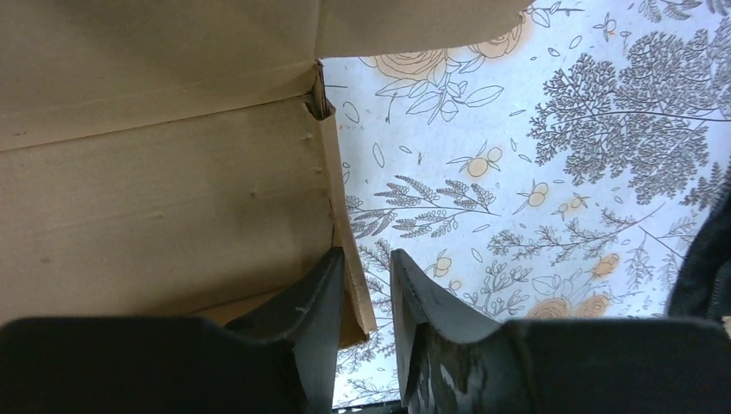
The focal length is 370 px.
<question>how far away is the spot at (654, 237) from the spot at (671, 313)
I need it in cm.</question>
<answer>8.8 centimetres</answer>
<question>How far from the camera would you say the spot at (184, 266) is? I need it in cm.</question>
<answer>16.6 centimetres</answer>
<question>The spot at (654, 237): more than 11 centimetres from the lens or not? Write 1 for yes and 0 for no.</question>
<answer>1</answer>
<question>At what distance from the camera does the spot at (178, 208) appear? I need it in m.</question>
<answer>0.157 metres</answer>
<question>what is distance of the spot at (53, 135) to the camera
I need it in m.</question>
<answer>0.136 metres</answer>
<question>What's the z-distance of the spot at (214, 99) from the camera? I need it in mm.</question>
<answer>145 millimetres</answer>
